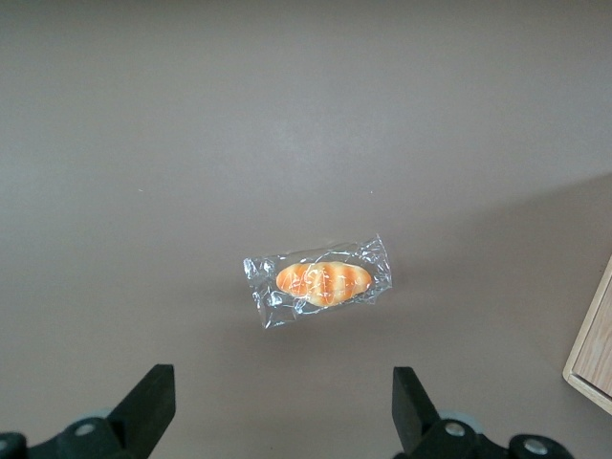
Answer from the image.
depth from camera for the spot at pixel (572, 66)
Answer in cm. It's roughly 50.4 centimeters from the lens.
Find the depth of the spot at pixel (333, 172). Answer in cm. Depth: 52.6 centimeters.
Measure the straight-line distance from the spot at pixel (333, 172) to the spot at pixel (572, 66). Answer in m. approx 0.355 meters
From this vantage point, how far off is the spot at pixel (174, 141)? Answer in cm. It's 52.6 centimeters away.
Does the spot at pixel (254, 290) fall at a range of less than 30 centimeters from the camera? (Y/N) N
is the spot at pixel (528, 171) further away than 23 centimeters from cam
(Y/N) Y
